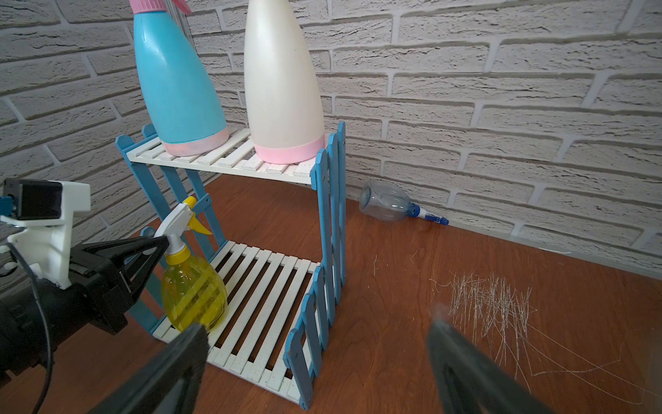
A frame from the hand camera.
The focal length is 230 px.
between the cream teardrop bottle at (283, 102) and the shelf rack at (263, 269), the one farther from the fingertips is the shelf rack.
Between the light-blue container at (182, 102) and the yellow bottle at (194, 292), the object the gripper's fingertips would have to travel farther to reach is the yellow bottle.
